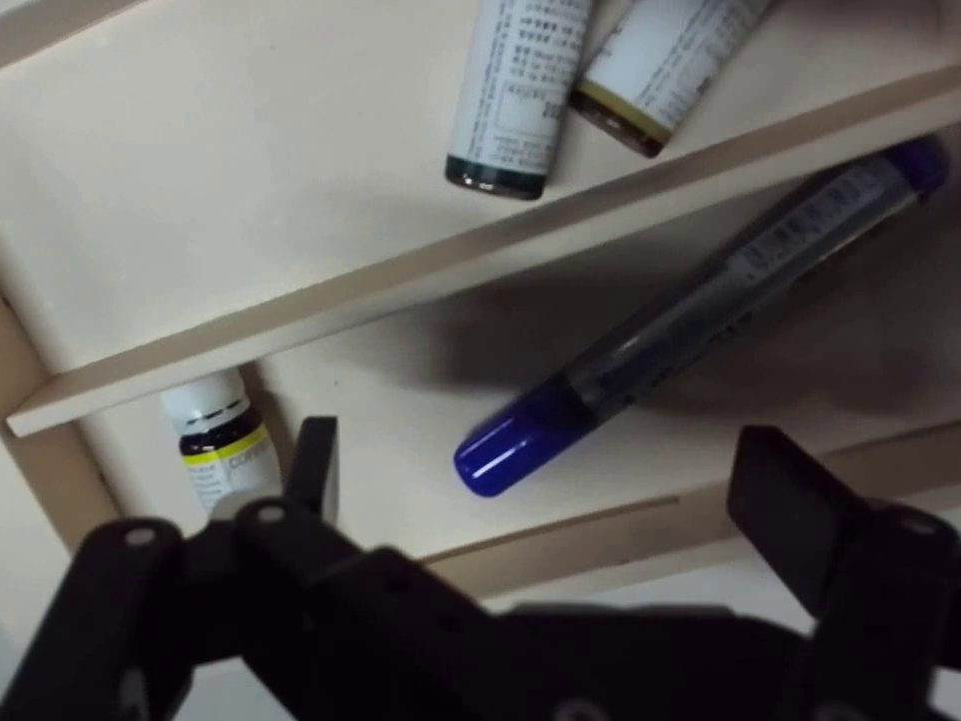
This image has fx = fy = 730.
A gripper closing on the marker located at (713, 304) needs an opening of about 1.6 centimetres.
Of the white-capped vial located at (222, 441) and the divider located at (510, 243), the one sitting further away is the white-capped vial.
